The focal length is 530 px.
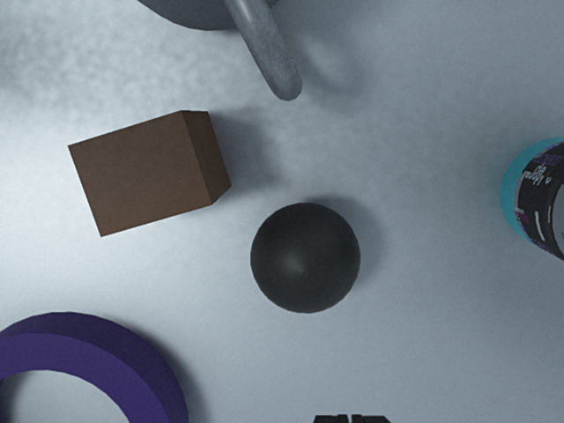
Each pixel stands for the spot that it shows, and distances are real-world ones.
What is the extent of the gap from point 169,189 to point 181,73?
0.208ft

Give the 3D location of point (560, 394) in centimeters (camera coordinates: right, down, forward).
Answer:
(12.3, 8.1, 23.3)

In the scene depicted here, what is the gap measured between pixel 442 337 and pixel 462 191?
0.065 m

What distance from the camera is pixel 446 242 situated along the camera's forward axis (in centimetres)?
22.3

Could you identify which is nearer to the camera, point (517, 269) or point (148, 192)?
point (148, 192)

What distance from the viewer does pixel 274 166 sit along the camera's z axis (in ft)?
0.723

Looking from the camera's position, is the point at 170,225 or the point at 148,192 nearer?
the point at 148,192

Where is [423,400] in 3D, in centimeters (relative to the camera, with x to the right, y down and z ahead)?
(6.4, 8.5, 23.6)

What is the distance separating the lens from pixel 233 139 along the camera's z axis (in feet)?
0.719

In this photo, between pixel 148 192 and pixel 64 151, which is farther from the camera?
pixel 64 151

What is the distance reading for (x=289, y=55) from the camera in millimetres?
147

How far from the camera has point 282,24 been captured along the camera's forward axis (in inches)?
8.27

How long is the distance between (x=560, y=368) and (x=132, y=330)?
190 mm

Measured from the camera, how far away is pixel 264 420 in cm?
24.2

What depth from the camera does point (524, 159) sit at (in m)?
0.206

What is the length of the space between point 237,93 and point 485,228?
11.8 centimetres

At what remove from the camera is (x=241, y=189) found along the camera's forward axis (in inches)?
8.77
